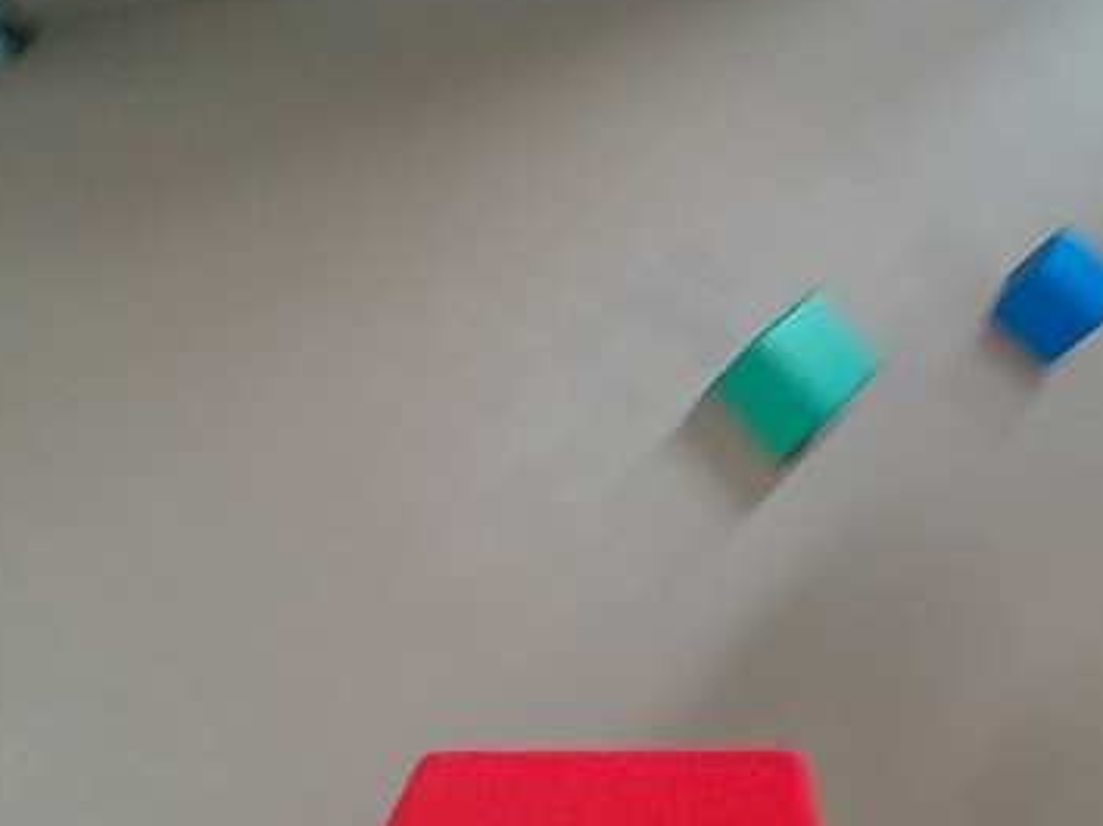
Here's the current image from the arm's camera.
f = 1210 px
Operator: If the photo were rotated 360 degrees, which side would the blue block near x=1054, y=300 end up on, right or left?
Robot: right
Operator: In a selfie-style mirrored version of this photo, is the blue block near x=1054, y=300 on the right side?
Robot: no
